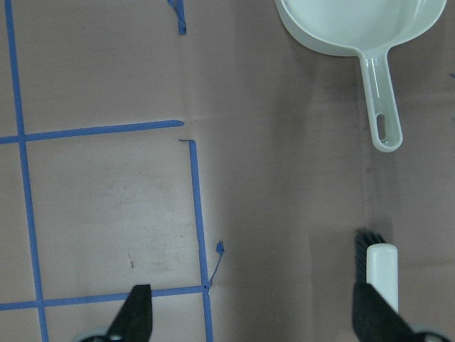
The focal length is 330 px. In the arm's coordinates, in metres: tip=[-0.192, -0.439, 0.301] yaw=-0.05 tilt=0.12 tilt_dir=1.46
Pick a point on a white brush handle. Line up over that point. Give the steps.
White brush handle: pixel (381, 254)
Going straight down, the gripper lands at: (238, 214)
Gap right in the picture ≈ 0.176 m
Gap up in the picture ≈ -0.046 m
Picture right, in the arm's axes = (cos(yaw), sin(yaw)) = (cos(-0.05), sin(-0.05)) = (0.999, -0.050)
Picture up, in the arm's axes = (-sin(yaw), cos(yaw)) = (0.050, 0.999)
Move = gap right × picture right + gap up × picture up = 0.176 × (0.999, -0.050) + (-0.046) × (0.050, 0.999) = (0.174, -0.055) m
Goal = tip + move = (-0.192, -0.439) + (0.174, -0.055) = (-0.018, -0.494) m
Length of the move = √(0.174² + (-0.055)²) = 0.182 m
Lined up already (within 0.02 m)? 0.182 ≥ 0.02, so no
